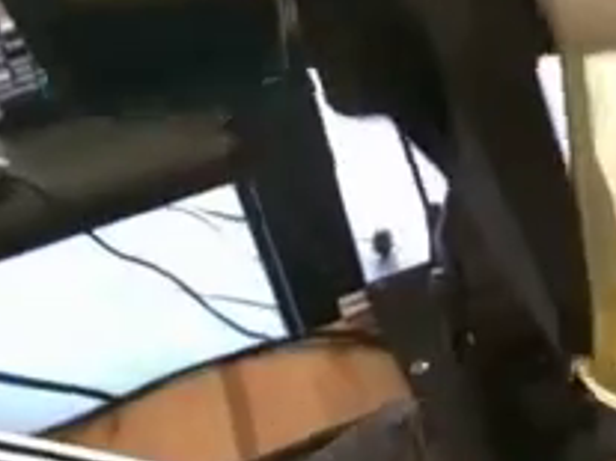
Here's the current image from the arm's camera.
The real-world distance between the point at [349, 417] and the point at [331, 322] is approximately 9.8 centimeters.
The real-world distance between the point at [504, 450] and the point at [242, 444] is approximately 17.4 centimeters.
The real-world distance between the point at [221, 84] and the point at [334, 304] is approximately 54.1 centimeters.
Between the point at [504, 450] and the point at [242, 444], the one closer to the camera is the point at [504, 450].
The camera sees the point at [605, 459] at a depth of 51.8 centimeters.
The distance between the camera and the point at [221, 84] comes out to 17.6 centimeters.
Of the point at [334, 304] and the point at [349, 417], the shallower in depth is the point at [349, 417].
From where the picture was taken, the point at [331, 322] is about 69.6 centimeters away.
